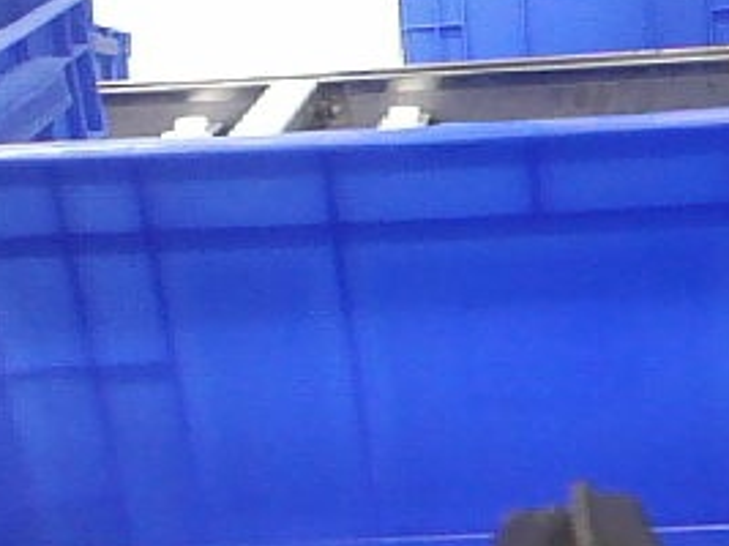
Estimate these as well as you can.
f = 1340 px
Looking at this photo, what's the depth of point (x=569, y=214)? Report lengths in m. 0.45 m.
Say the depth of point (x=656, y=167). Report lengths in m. 0.44 m.
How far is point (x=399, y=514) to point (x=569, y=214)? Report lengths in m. 0.13 m.
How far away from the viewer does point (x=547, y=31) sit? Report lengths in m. 1.51 m.
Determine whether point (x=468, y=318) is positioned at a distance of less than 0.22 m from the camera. Nope.
